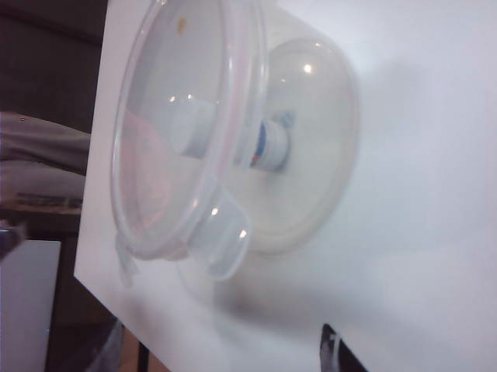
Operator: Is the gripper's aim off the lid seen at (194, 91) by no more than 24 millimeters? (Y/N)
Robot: N
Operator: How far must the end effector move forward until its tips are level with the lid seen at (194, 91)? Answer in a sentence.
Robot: The lid seen at (194, 91) lies ahead of the gripper tips, along the gripper axis, by 134 millimeters.
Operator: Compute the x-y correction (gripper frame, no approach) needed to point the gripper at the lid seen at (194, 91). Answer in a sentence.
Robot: To center the lid seen at (194, 91) on the tool axis, the gripper moves 27 millimeters to the left and 23 millimeters up.
